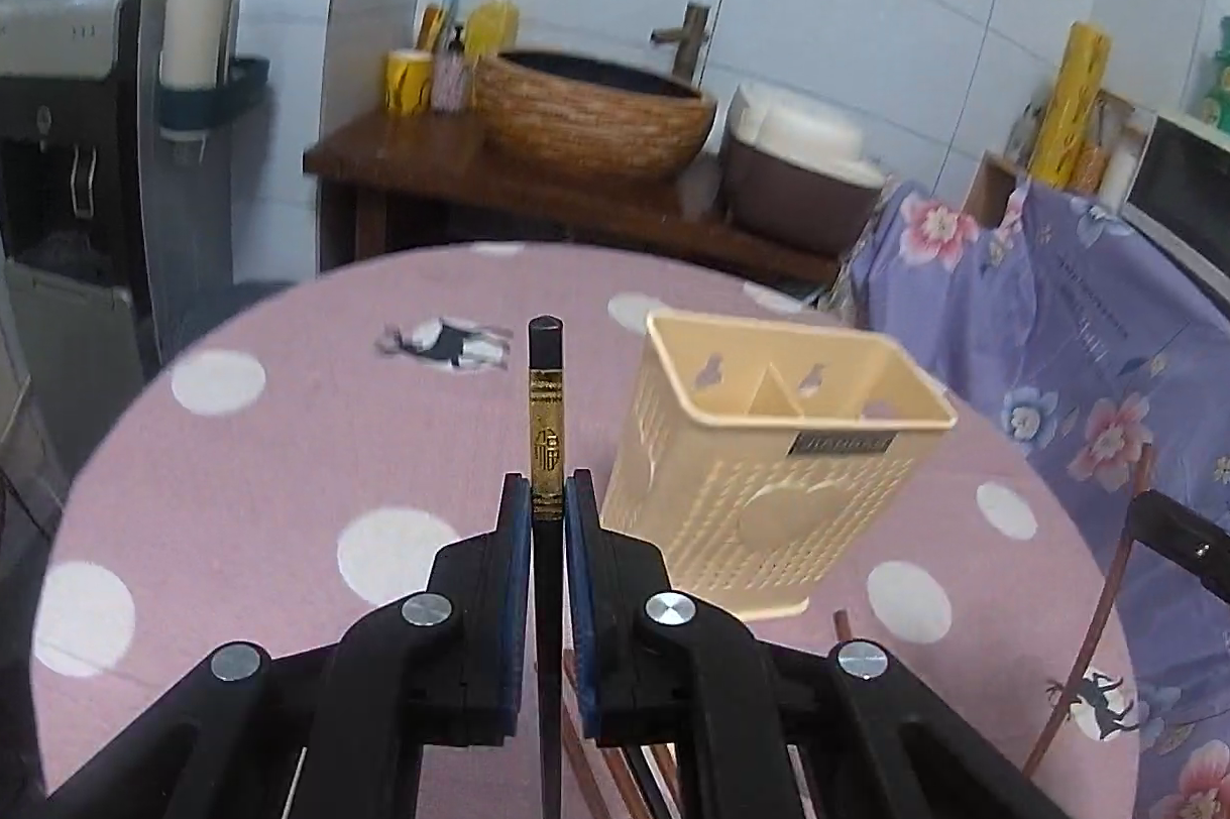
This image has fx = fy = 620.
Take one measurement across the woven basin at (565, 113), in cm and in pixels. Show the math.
Physical span ≈ 34.8 cm
Opposite edges: (474, 93), (704, 142)
Apparent span = √((704 − 474)² + (142 − 93)²) = 235 px
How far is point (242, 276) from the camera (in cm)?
101.4
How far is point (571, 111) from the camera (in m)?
0.788
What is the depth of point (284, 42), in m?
0.791
